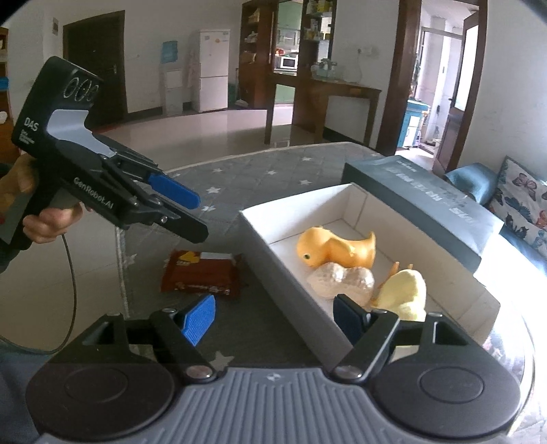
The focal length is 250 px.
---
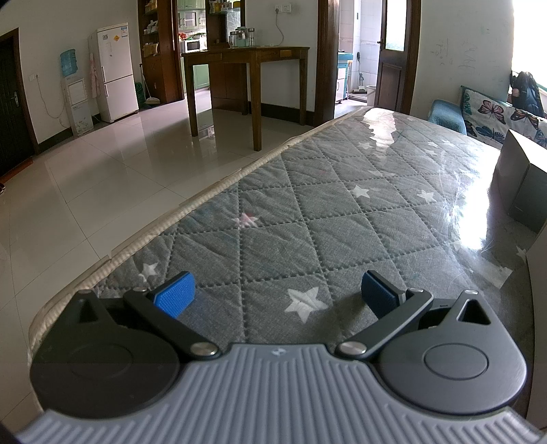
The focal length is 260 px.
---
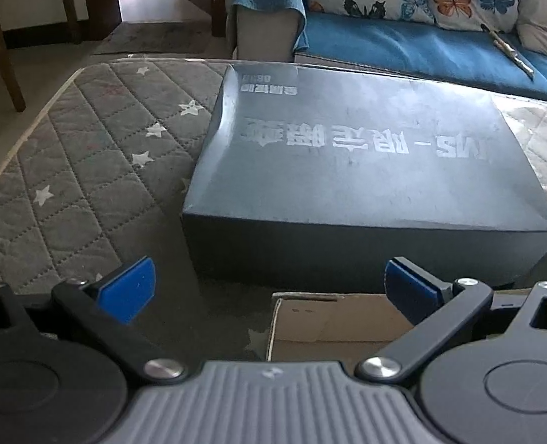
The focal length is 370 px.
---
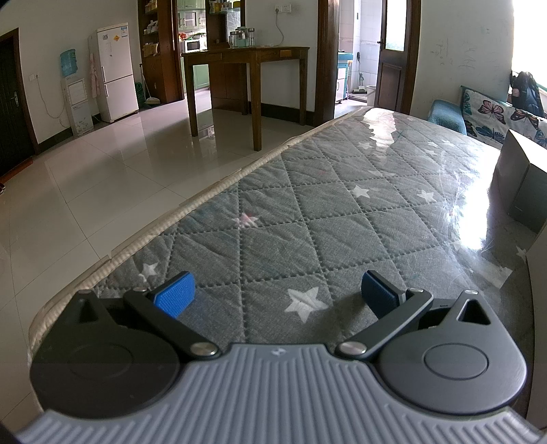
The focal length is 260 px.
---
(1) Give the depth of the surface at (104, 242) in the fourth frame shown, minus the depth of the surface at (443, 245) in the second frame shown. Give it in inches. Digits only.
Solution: 35.8
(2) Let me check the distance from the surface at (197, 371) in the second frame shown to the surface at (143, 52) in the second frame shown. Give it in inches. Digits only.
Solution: 182.6
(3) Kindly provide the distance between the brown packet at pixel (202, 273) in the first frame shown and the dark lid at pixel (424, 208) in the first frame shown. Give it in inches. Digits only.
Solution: 12.4
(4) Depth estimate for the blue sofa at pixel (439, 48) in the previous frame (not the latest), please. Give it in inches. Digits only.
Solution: 48.0
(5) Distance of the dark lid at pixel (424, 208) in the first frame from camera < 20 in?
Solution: Yes.
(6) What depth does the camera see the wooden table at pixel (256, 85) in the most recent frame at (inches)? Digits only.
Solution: 59.8
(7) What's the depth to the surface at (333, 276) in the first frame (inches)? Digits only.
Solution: 10.2
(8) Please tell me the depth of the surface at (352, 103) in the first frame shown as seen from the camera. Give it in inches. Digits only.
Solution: 92.8
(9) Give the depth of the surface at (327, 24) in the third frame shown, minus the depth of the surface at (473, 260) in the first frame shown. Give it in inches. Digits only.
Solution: 40.1
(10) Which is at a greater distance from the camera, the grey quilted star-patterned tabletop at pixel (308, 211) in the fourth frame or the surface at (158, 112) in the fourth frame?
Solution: surface at (158, 112) in the fourth frame
